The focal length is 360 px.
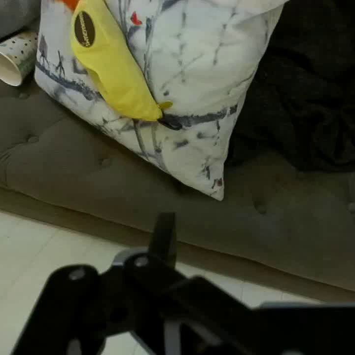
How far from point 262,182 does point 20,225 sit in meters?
0.501

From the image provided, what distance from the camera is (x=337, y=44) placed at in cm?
62.6

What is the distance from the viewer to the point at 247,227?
0.670 m

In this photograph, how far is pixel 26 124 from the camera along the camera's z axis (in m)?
0.770

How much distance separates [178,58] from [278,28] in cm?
21.5

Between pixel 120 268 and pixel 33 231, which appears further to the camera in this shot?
pixel 33 231

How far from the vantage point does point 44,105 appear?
31.60 inches

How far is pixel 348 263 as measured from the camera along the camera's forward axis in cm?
64.2

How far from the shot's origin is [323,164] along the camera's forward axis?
70.3cm

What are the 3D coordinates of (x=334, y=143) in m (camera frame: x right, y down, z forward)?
(0.306, -0.066, 0.683)

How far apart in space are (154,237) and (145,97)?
43.6 centimetres

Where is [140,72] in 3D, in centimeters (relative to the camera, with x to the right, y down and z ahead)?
(-5.4, -15.6, 54.8)

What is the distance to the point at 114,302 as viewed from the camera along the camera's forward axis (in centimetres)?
11.3

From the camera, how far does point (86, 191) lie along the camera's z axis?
70.6 centimetres

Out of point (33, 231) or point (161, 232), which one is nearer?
point (161, 232)

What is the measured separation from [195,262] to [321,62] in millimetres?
453

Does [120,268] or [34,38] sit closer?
[120,268]
